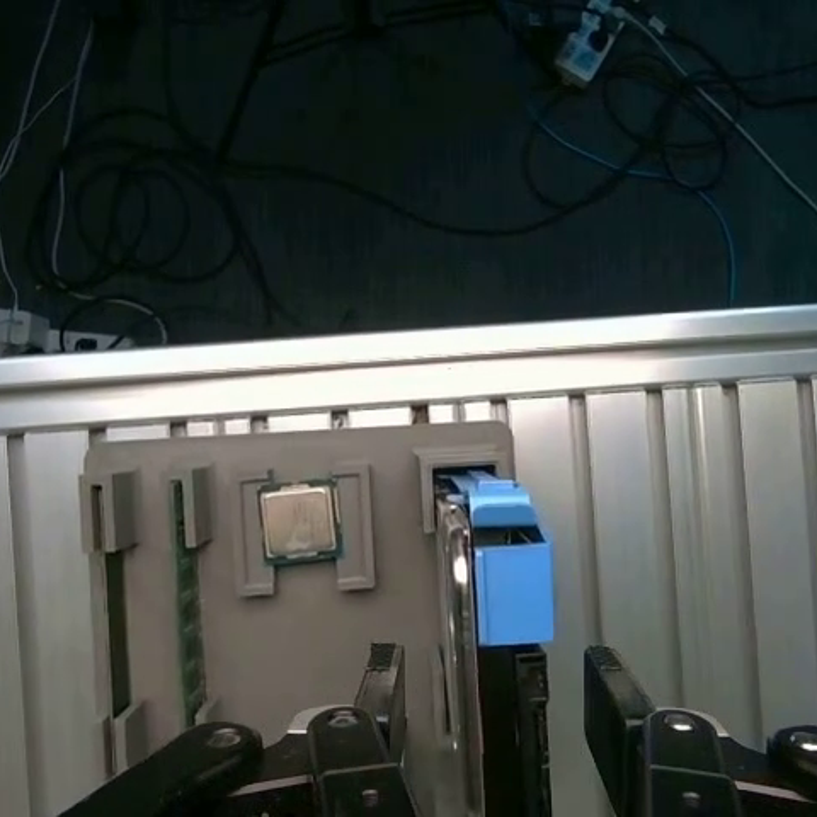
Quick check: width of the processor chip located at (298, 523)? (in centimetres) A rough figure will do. 4 cm
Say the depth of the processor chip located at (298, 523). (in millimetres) 313 mm
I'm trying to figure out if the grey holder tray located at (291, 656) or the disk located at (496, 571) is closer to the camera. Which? The disk
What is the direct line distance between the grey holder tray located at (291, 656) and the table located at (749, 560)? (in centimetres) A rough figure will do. 23 cm
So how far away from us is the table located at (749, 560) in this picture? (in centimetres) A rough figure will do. 34 cm
